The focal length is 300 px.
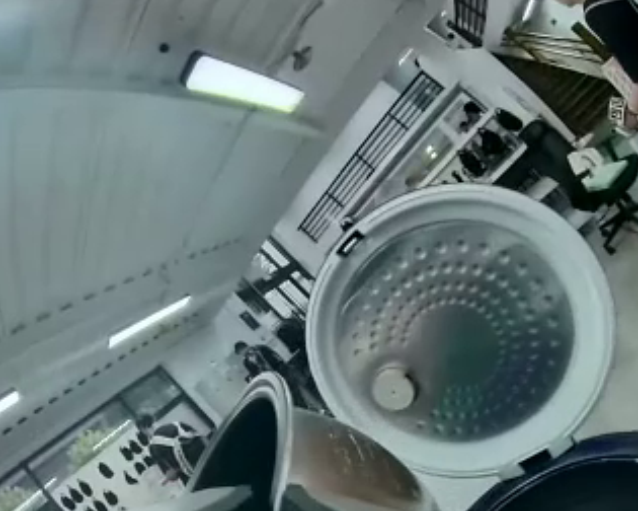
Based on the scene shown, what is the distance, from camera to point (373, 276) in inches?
11.00

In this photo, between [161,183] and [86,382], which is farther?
[86,382]

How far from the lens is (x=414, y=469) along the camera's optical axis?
26.7 centimetres

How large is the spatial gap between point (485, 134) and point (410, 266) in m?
3.02

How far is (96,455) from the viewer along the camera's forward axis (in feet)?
9.25

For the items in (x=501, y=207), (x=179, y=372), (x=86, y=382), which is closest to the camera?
(x=501, y=207)

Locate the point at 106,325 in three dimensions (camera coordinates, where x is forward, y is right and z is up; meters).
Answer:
(2.934, -2.426, -0.692)

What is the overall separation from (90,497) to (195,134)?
171.86 inches

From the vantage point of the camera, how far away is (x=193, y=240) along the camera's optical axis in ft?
11.43

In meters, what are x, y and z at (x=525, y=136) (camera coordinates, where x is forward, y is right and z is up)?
(2.411, 1.712, 1.055)

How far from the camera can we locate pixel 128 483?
2.79 metres

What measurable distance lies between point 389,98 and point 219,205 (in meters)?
5.72

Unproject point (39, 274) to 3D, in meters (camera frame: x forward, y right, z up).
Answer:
(1.729, -2.026, -0.016)

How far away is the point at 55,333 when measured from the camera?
222.3 cm

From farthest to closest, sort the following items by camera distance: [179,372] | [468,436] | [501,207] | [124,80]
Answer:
[179,372] → [124,80] → [468,436] → [501,207]

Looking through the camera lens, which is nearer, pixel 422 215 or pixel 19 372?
pixel 422 215

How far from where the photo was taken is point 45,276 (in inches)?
70.66

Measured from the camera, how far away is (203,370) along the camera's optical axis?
466.9 cm

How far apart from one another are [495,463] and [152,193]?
2738 mm

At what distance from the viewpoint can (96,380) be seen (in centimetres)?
345.4

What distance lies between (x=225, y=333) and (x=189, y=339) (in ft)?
2.40

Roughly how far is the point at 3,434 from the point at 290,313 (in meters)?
5.29

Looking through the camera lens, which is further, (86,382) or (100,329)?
(86,382)
